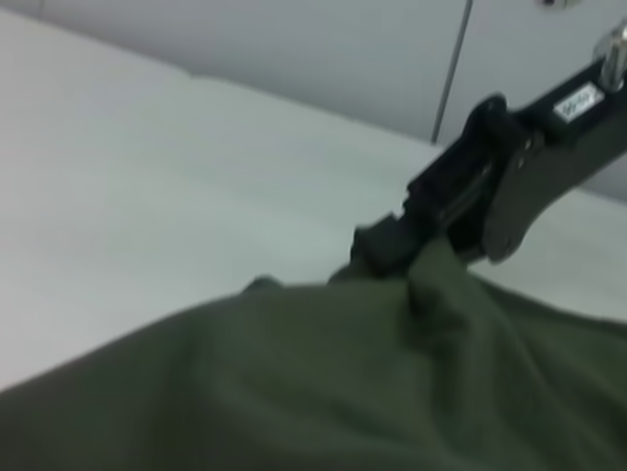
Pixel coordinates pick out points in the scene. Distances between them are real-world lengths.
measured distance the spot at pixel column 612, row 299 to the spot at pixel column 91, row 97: 380 mm
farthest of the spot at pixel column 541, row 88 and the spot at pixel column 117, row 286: The spot at pixel column 541, row 88
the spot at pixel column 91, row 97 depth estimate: 732 mm
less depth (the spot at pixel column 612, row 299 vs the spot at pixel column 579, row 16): The spot at pixel column 612, row 299
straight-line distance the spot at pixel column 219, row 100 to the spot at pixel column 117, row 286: 383 mm
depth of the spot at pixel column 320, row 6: 872 mm
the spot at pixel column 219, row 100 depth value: 804 mm
